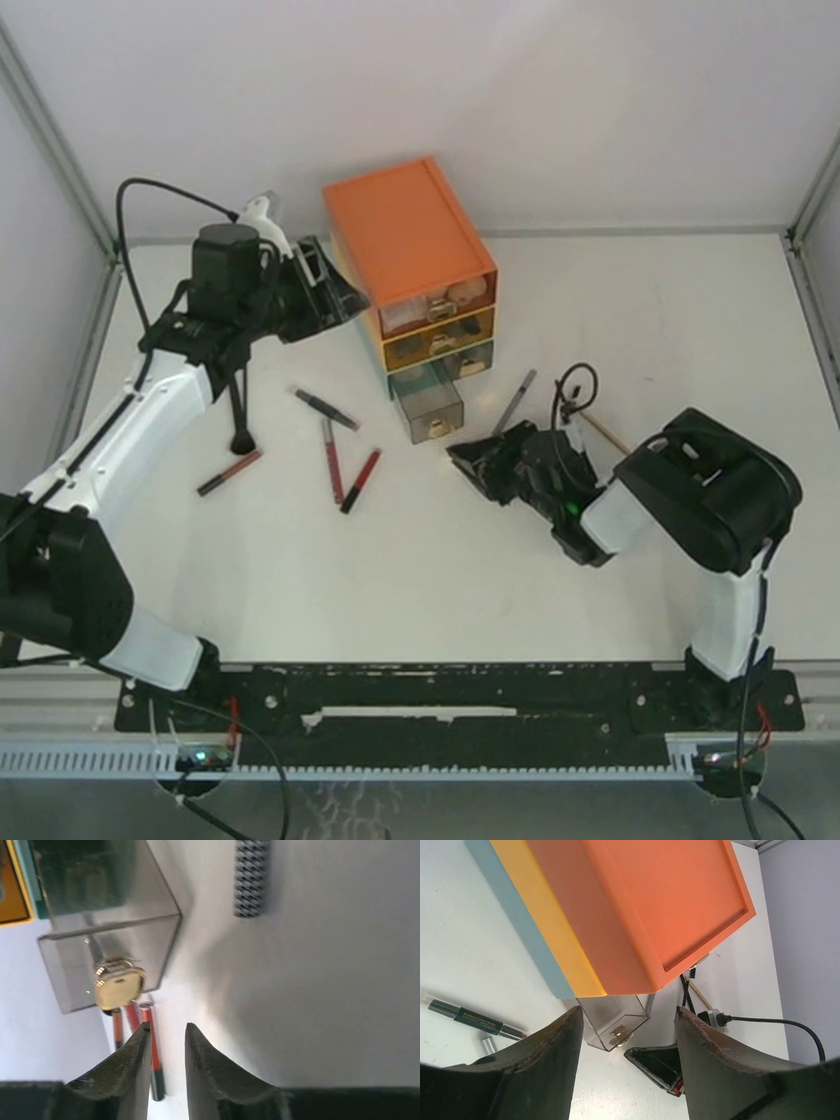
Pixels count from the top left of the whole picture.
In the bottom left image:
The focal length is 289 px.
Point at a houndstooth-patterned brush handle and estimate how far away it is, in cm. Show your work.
Location: (252, 874)
Edge pixels: (235, 874), (266, 876)
Size in pixels = √((266 − 235)² + (876 − 874)²) = 31 px
True size ≈ 1.0 cm
Depth = focal length × true size / size in pixels = 289 × 1.0 / 31 = 9.3 cm
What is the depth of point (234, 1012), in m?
0.132
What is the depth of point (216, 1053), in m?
0.102
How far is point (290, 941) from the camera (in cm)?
9.0
